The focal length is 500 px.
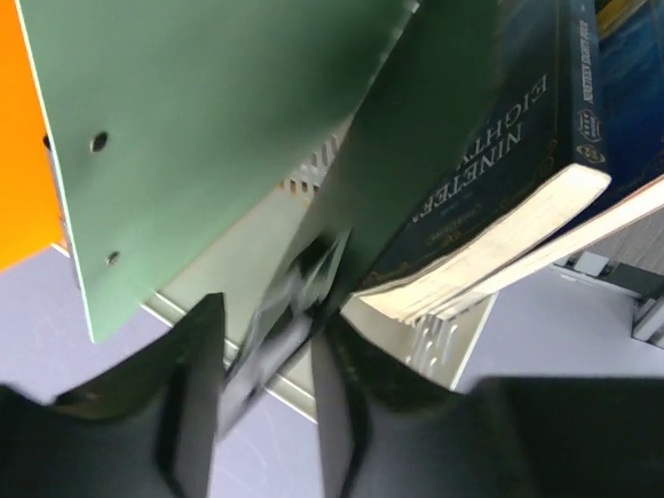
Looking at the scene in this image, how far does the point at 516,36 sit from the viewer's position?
298 millimetres

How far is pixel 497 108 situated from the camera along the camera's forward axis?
27.8cm

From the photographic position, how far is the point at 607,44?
262 mm

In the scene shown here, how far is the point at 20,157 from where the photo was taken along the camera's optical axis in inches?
8.83

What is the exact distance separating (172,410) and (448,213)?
0.724 feet

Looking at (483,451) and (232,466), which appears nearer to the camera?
(483,451)

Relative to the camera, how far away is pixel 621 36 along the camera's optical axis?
0.834 ft

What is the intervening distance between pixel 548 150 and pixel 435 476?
18.8 cm

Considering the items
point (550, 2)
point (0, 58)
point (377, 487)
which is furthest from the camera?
point (550, 2)

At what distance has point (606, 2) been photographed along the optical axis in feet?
0.926

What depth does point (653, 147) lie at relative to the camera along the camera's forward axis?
19.2 cm

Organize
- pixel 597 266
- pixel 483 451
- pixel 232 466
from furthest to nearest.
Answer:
pixel 597 266, pixel 232 466, pixel 483 451

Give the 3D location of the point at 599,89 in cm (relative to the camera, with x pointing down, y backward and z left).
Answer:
(-6.7, -22.0, -11.1)

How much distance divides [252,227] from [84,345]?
9.46 inches

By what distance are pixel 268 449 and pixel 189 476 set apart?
359 mm

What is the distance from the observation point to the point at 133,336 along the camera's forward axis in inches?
18.57

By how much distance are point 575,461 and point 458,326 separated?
24.5 cm

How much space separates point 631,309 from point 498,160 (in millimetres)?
372

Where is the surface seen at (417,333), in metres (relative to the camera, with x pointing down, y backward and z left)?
(0.053, -0.319, -0.052)

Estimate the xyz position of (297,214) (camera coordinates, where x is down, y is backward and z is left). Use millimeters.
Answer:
(-25, -366, 27)

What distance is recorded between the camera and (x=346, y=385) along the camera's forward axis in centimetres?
8.2

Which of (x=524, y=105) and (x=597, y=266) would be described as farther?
(x=597, y=266)

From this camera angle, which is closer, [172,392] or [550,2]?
[172,392]
